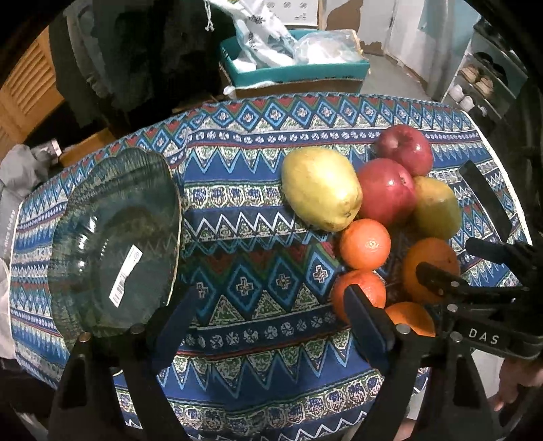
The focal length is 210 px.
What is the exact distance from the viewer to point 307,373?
141 millimetres

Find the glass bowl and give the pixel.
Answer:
[115, 237]

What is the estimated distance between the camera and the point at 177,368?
14.8 centimetres

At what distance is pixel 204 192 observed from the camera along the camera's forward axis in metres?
0.189

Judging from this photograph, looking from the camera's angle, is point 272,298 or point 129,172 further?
point 129,172

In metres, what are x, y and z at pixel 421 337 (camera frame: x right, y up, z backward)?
(0.063, -0.045, -0.061)

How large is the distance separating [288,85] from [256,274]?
0.425 metres

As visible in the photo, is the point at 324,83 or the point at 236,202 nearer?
the point at 236,202

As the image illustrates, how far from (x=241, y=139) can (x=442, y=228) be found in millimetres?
248

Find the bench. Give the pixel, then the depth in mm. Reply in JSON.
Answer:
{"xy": [258, 271], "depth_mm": 172}

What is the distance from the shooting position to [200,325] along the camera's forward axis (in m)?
0.142

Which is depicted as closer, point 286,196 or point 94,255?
point 286,196

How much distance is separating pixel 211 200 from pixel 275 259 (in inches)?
3.12

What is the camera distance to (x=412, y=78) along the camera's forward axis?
99.8 centimetres

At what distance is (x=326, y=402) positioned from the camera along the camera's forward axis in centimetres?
12.7

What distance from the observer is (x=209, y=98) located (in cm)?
61.0

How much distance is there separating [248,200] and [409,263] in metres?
0.162

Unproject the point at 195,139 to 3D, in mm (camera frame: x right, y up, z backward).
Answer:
(-83, 99, -206)

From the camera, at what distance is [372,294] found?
0.452 feet
